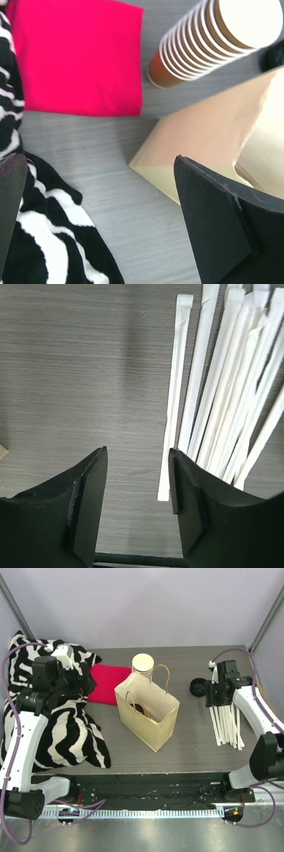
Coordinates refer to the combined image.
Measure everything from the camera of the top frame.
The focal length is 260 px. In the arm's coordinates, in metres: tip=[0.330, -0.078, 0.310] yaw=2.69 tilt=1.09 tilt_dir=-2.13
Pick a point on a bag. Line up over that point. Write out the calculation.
Bag: at (210, 133)
Going straight down, the gripper lands at: (64, 173)
Error right in the picture ≈ 0.132 m
Error up in the picture ≈ 0.034 m
Picture right, in the arm's axes = (cos(yaw), sin(yaw)) = (cos(2.69), sin(2.69)) = (-0.900, 0.436)
Picture up, in the arm's axes = (-sin(yaw), cos(yaw)) = (-0.436, -0.900)
Move = error right × picture right + error up × picture up = 0.132 × (-0.900, 0.436) + 0.034 × (-0.436, -0.900) = (-0.134, 0.027) m
Target = tip + move = (0.330, -0.078) + (-0.134, 0.027) = (0.196, -0.051) m
Distance to move = √((-0.134)² + 0.027²) = 0.137 m
Lined up already (within 0.02 m)? 0.137 ≥ 0.02, so no
